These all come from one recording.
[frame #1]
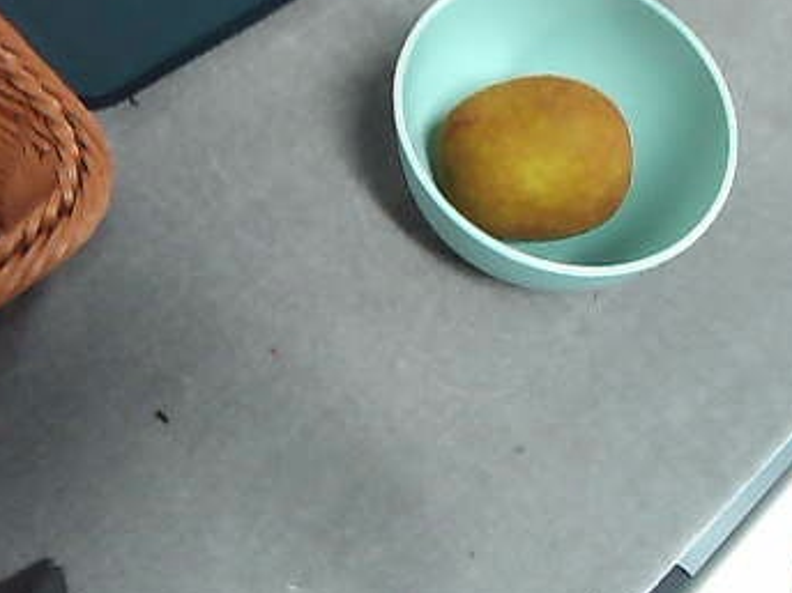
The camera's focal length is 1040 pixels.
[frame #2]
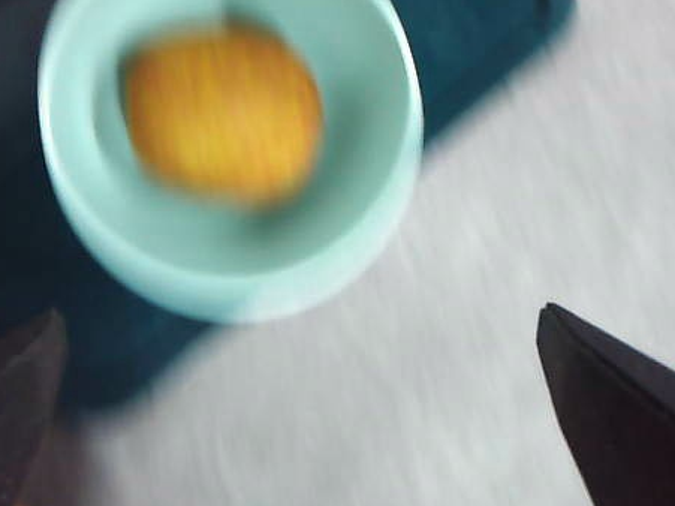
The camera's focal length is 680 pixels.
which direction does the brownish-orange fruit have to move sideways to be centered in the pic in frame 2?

Right.

